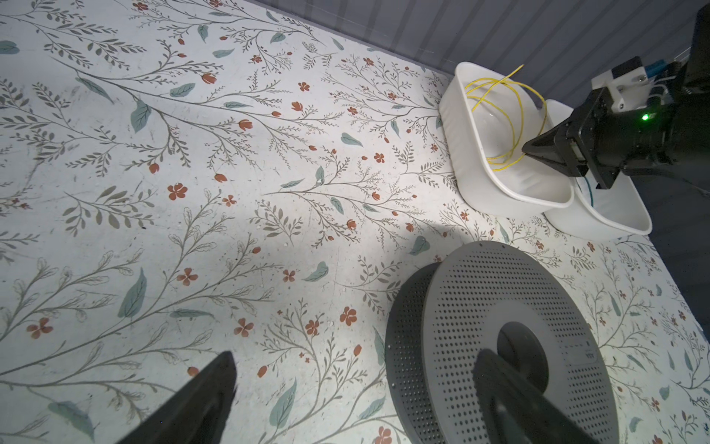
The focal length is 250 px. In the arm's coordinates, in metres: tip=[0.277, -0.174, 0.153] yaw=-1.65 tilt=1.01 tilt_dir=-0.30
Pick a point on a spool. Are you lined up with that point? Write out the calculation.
Spool: at (480, 292)
Where the gripper would land if it went straight down: (298, 369)
Error right in the picture ≈ 0.146 m
Error up in the picture ≈ 0.054 m
Picture right, in the arm's axes = (cos(yaw), sin(yaw)) = (cos(-1.65), sin(-1.65)) = (-0.079, -0.997)
Picture up, in the arm's axes = (-sin(yaw), cos(yaw)) = (0.997, -0.079)
Move = error right × picture right + error up × picture up = 0.146 × (-0.079, -0.997) + 0.054 × (0.997, -0.079) = (0.042, -0.150) m
Target = tip + move = (0.277, -0.174) + (0.042, -0.150) = (0.319, -0.324) m
Distance to move = √(0.042² + (-0.150)²) = 0.156 m
Lined up (within 0.02 m)? 0.156 ≥ 0.02, so no
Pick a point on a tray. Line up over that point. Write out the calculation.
Tray: at (472, 169)
Where the gripper would land if it went straight down: (298, 369)
Error right in the picture ≈ 0.201 m
Error up in the picture ≈ 0.215 m
Picture right, in the arm's axes = (cos(yaw), sin(yaw)) = (cos(-1.65), sin(-1.65)) = (-0.079, -0.997)
Picture up, in the arm's axes = (-sin(yaw), cos(yaw)) = (0.997, -0.079)
Move = error right × picture right + error up × picture up = 0.201 × (-0.079, -0.997) + 0.215 × (0.997, -0.079) = (0.198, -0.217) m
Target = tip + move = (0.277, -0.174) + (0.198, -0.217) = (0.475, -0.391) m
Distance to move = √(0.198² + (-0.217)²) = 0.294 m
Lined up to begin with (within 0.02 m)? 0.294 ≥ 0.02, so no
